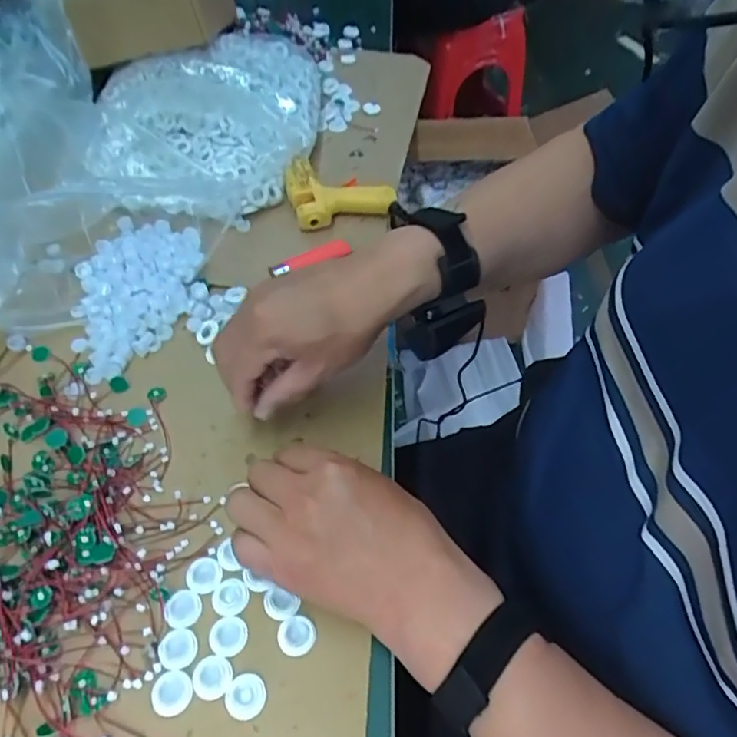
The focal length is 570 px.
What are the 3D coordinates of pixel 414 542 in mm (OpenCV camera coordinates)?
(27, 102, 331)

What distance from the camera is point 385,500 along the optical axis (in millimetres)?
340

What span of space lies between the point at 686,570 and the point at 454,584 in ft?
0.39

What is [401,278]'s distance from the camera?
39.2 cm

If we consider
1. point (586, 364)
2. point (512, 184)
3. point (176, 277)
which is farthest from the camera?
point (176, 277)

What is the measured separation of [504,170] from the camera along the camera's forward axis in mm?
441

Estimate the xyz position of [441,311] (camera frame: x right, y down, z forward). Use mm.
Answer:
(55, -44, 432)

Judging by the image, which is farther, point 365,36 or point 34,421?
point 365,36

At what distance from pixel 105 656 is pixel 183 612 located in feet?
0.16

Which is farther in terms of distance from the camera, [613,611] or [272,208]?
[272,208]

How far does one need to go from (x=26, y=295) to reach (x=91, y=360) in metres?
0.09

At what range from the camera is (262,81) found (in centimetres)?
68.5

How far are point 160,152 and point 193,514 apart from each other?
1.351 ft

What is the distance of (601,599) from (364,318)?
0.22 meters

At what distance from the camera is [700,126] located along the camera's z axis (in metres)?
0.32

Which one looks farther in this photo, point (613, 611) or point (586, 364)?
point (586, 364)

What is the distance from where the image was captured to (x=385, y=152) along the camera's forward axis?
2.195ft

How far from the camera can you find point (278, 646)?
349 mm

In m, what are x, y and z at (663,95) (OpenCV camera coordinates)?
(0.193, -0.178, 0.369)

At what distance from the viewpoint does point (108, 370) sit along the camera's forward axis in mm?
467

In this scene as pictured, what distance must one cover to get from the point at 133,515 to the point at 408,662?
21.3cm

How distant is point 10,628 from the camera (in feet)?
1.13

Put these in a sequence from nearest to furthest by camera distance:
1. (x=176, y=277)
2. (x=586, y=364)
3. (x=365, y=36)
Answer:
(x=586, y=364) < (x=176, y=277) < (x=365, y=36)
